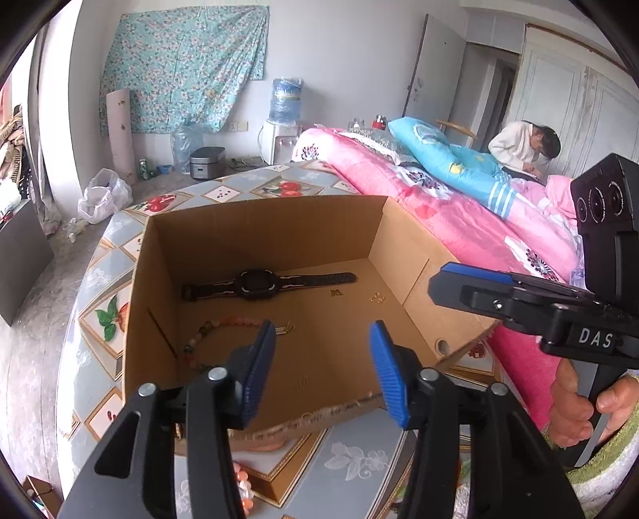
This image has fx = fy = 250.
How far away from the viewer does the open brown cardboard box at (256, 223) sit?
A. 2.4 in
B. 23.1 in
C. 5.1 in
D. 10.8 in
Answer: D. 10.8 in
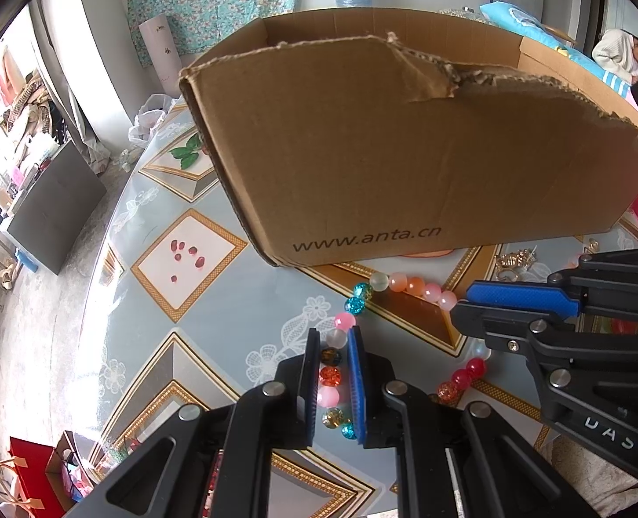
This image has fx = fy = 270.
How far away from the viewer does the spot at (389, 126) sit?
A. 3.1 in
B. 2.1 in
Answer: A. 3.1 in
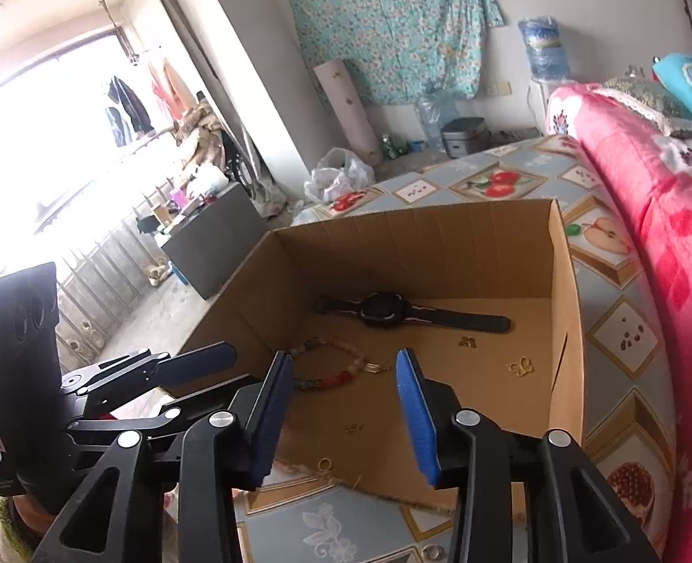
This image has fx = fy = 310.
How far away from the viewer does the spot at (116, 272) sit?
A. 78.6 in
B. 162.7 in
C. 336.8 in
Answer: A. 78.6 in
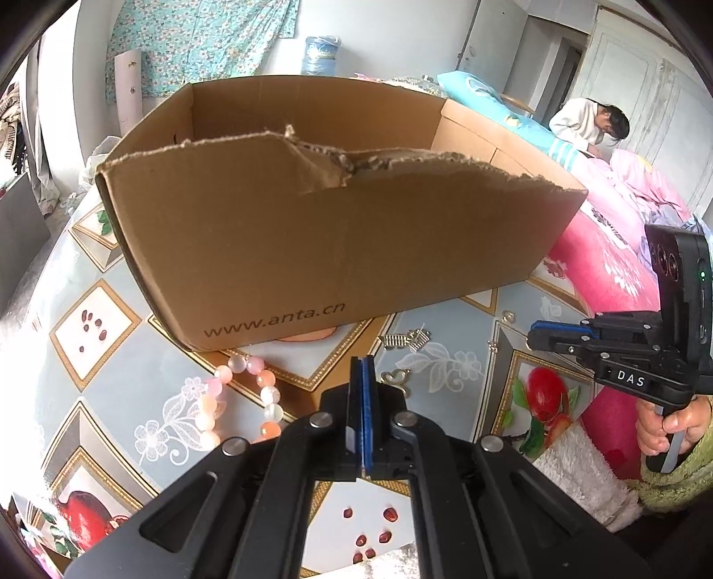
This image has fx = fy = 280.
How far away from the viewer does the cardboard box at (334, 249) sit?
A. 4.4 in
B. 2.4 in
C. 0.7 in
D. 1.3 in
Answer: A. 4.4 in
